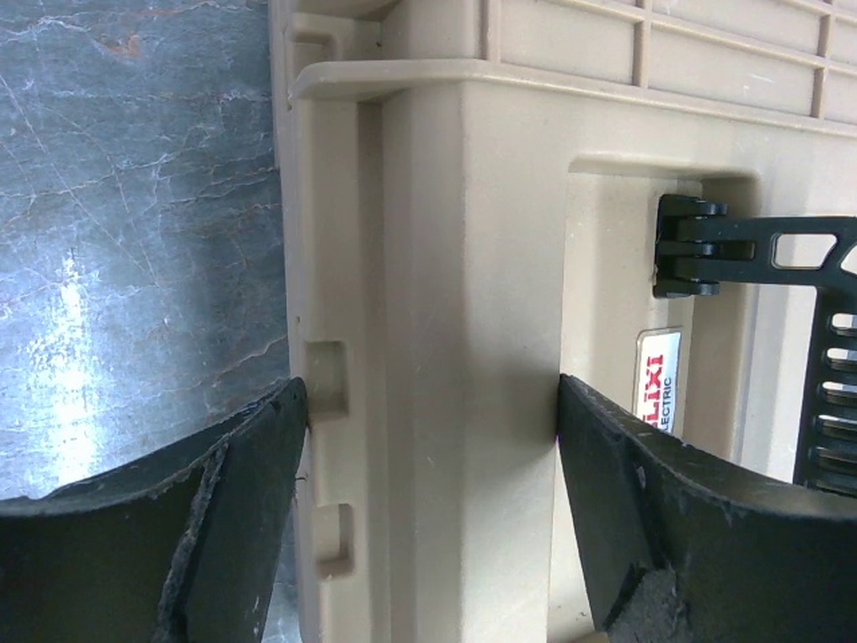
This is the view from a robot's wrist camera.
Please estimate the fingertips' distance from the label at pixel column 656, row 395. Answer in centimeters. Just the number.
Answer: 9.2
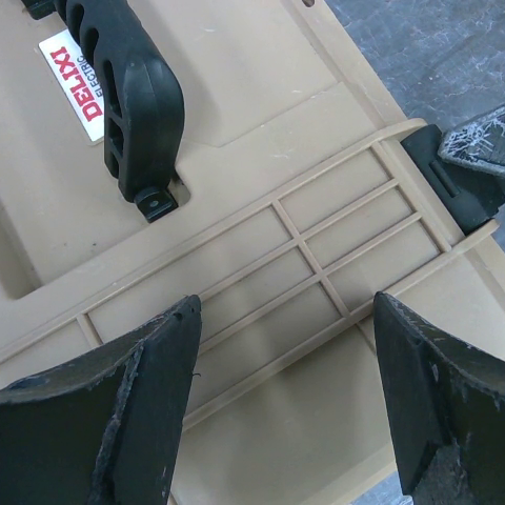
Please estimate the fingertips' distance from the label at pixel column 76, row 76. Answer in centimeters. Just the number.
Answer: 14.9
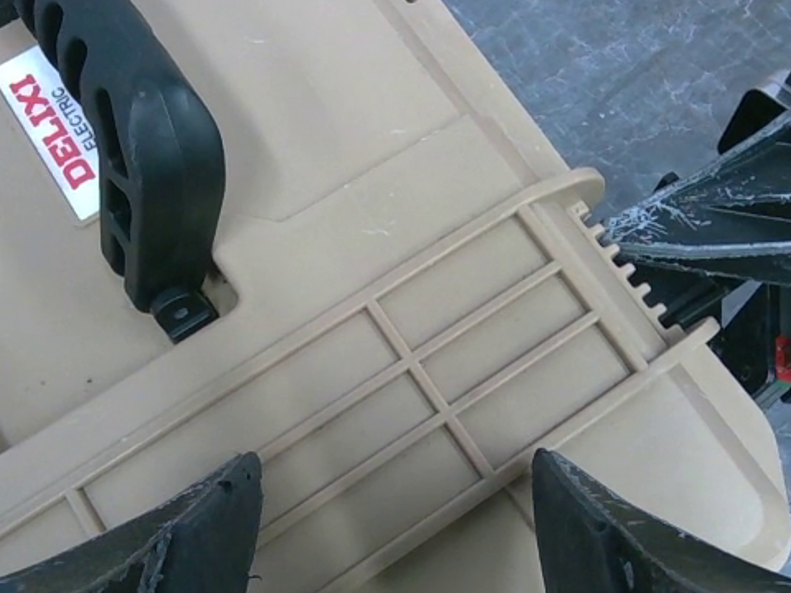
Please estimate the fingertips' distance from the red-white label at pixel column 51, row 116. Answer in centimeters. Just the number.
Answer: 15.1
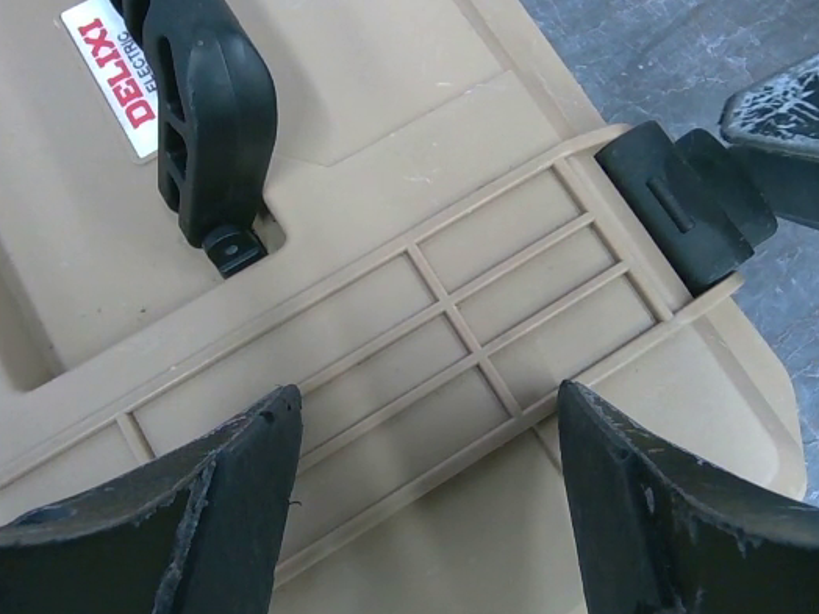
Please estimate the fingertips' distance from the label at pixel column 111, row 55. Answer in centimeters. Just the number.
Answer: 15.2
